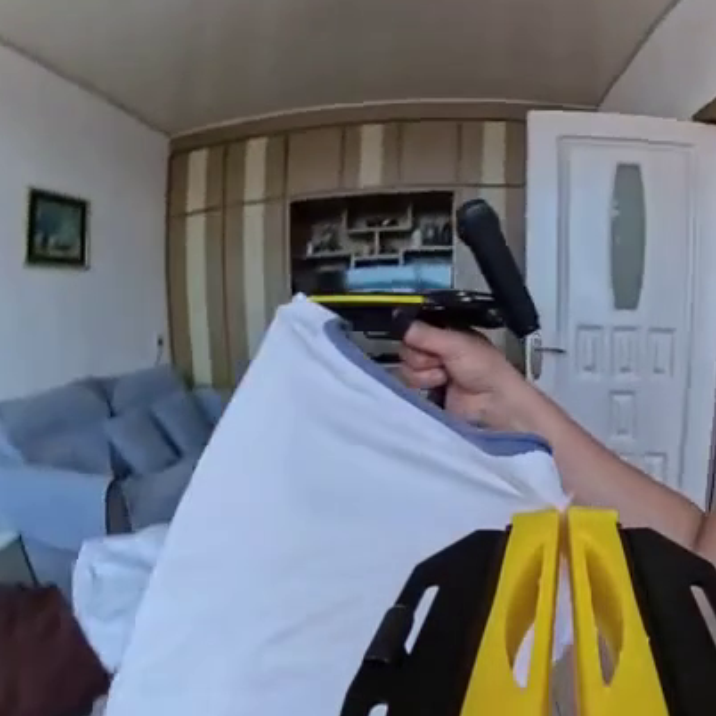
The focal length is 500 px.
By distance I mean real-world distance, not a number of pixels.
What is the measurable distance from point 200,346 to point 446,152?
2239mm

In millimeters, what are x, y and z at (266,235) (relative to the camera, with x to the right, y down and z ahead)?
(-697, -904, 3823)

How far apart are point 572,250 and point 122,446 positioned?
2409mm

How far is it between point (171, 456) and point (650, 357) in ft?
8.546

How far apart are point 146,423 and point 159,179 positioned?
1932mm

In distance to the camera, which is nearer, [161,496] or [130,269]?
[161,496]

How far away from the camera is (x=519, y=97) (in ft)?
11.244

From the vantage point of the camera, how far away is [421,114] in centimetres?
359.4

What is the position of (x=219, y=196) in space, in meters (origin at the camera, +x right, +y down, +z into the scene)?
(-1.079, -1.232, 3.860)

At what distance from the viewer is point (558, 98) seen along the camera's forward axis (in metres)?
3.374

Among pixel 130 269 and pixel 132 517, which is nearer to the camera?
pixel 132 517

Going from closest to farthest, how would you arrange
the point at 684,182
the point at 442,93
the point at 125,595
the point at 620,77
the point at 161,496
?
the point at 125,595 → the point at 684,182 → the point at 161,496 → the point at 620,77 → the point at 442,93

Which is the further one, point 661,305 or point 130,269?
point 130,269

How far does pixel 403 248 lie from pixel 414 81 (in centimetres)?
119.3

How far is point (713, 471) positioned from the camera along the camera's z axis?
70.93 inches

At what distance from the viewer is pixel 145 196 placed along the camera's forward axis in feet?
12.032

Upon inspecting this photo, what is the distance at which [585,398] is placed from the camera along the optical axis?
1.961 m

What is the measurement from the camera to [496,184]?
350.6 cm

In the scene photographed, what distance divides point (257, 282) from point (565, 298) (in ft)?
8.092

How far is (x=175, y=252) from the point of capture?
12.886ft

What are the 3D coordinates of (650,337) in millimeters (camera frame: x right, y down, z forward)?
(1187, -144, 1865)

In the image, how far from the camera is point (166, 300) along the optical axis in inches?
154.80

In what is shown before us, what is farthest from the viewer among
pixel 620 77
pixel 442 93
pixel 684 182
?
pixel 442 93
